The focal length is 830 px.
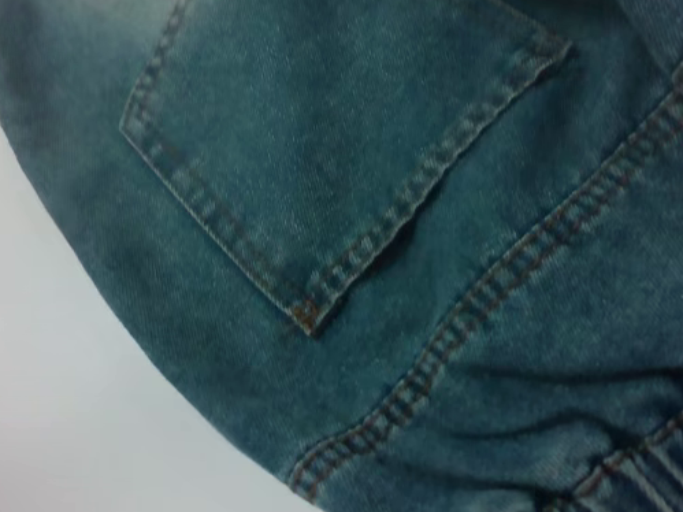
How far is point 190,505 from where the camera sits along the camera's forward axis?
0.820 feet

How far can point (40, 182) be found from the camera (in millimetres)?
309

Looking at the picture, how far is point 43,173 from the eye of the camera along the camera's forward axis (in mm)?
310

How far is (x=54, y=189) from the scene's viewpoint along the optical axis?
12.04 inches

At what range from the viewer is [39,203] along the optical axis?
30.9cm

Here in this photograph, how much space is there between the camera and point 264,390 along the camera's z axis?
0.831 ft

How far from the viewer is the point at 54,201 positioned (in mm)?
304

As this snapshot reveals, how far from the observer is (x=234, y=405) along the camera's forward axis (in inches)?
10.00

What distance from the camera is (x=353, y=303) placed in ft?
0.819
